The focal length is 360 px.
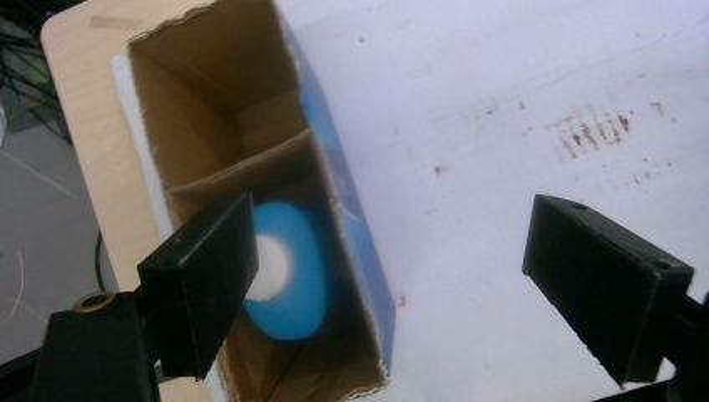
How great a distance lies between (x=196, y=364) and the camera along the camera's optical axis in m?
0.073

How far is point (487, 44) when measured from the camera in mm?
359

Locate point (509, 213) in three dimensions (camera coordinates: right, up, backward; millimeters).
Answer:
(152, -13, -350)

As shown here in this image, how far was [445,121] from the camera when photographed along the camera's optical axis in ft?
1.183

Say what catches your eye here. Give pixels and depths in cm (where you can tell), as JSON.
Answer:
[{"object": "box", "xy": [357, 226]}, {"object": "bottle", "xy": [293, 280], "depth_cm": 20.7}]

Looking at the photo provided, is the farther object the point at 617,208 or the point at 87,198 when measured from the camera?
the point at 87,198

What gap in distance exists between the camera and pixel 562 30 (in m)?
0.352

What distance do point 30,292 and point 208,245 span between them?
1262 mm

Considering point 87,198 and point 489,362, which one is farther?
point 87,198

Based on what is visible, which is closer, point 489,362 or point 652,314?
point 652,314

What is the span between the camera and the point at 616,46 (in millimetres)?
346

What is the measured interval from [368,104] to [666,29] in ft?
0.952

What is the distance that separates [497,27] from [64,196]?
44.18 inches

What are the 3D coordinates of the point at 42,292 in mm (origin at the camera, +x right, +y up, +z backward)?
(-844, -250, -976)

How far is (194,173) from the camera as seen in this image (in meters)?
0.252

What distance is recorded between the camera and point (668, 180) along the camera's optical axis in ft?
1.103

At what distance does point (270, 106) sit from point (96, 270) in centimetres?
88.2

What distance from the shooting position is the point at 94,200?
0.401m
